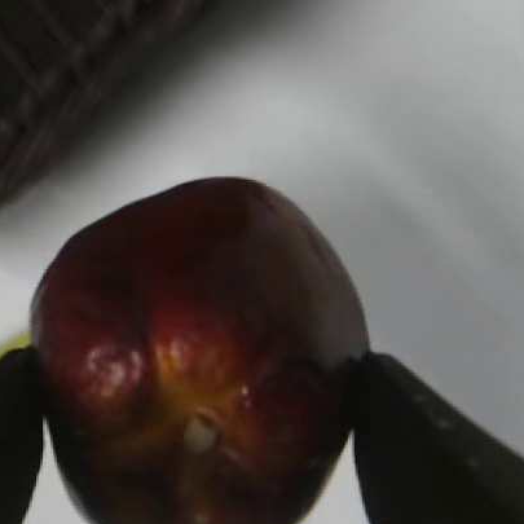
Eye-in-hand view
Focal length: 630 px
Query: Am I, at my fingertips, closer than 1.9 inches to the apple seen at (198, 366)? Answer yes or no.
Result: yes
